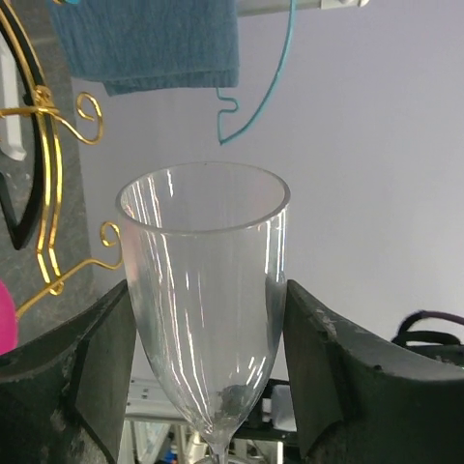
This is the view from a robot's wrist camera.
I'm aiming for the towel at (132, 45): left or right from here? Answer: left
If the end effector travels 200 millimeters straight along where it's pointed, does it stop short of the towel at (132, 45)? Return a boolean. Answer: True
